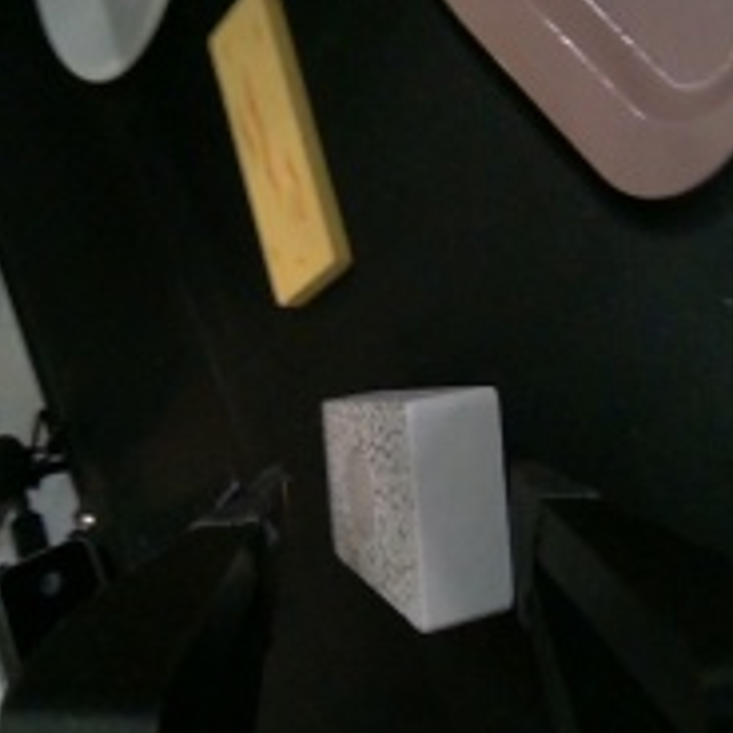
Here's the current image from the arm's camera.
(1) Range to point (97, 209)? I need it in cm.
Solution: About 27.5 cm.
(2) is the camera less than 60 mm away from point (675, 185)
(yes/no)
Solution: No.
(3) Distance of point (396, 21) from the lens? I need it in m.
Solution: About 0.185 m.
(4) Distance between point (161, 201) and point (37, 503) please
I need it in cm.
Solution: About 13.8 cm.
